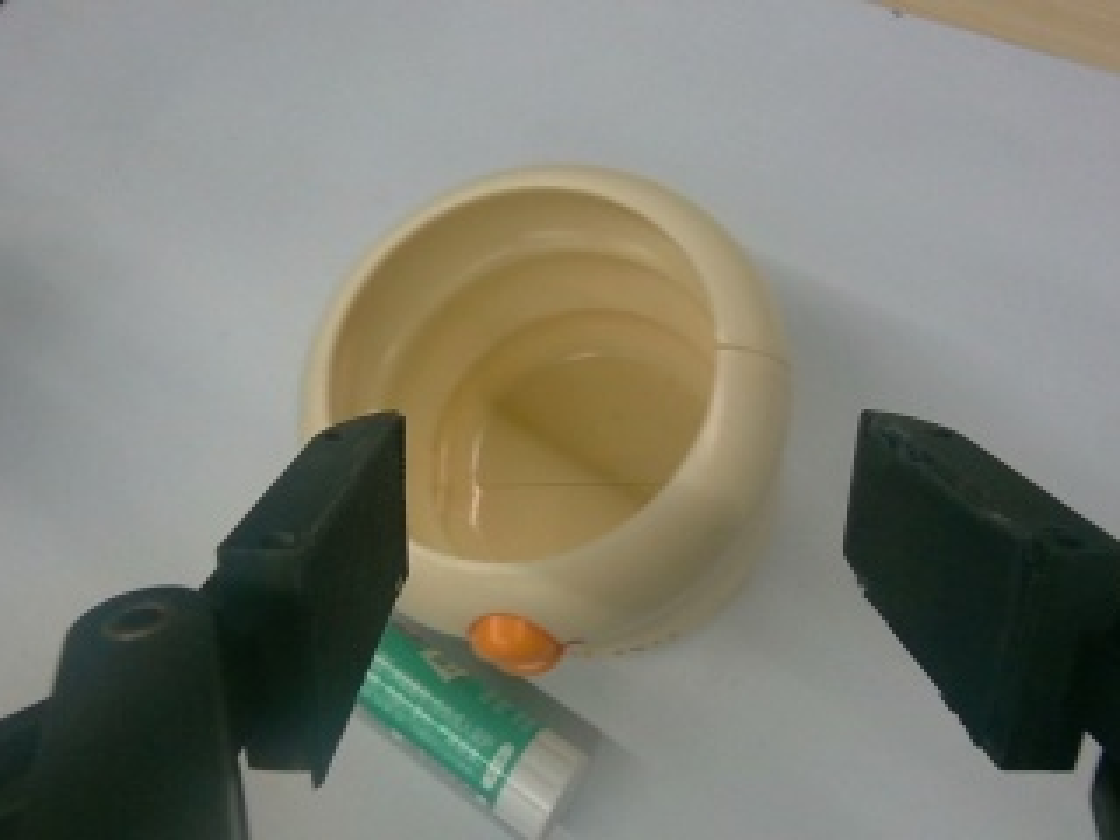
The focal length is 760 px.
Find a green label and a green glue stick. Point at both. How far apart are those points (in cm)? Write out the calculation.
Green label: pixel (421, 694), depth: about 20.5 cm
Green glue stick: pixel (505, 757), depth: about 19.4 cm
Offset across the image: about 2.6 cm
Depth offset = 20.5 - 19.4 = 1.1 cm
Distance = sqrt(offset across the image^2 + depth offset^2) = sqrt(2.6^2 + 1.1^2) = 2.8 cm
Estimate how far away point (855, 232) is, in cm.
24.5
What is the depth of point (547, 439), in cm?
23.2
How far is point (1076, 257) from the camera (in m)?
0.23
